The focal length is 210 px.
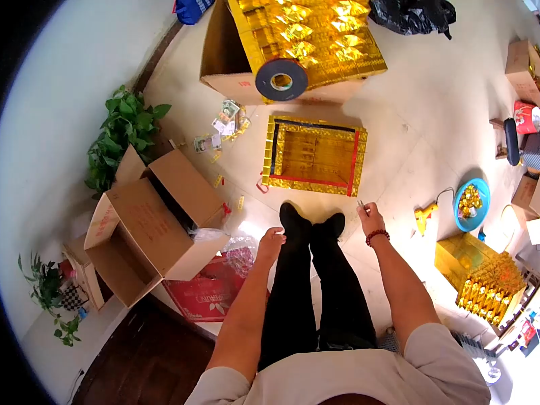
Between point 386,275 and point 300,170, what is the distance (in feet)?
2.301

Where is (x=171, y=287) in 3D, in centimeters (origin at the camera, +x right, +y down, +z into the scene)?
(-84.2, 67.5, 147.0)

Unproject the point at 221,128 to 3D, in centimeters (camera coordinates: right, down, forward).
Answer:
(-25.6, -37.2, 98.9)

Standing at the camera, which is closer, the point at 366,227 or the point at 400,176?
the point at 366,227

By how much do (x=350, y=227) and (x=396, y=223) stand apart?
0.919 feet

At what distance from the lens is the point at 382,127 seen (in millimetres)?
885

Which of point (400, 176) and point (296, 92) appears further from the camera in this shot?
point (400, 176)

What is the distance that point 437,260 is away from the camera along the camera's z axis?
99.6cm

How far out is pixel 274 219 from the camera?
1118 mm

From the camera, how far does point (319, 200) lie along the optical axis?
3.411 feet

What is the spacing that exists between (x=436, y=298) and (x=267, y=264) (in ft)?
5.550

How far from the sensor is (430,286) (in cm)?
117.7

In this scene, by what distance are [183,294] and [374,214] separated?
1565mm

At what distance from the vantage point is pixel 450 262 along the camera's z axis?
2.773ft

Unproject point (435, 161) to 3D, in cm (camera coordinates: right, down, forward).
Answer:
(93.9, -25.2, 89.9)

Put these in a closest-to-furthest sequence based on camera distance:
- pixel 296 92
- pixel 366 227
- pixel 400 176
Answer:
1. pixel 296 92
2. pixel 366 227
3. pixel 400 176

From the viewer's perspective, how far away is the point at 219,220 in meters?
1.139

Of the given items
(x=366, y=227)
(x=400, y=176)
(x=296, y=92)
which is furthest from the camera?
(x=400, y=176)

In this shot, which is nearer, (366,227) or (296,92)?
(296,92)

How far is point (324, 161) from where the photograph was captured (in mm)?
993

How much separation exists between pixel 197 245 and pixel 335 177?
73.4 centimetres

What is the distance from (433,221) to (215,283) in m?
1.521

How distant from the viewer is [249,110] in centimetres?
99.5
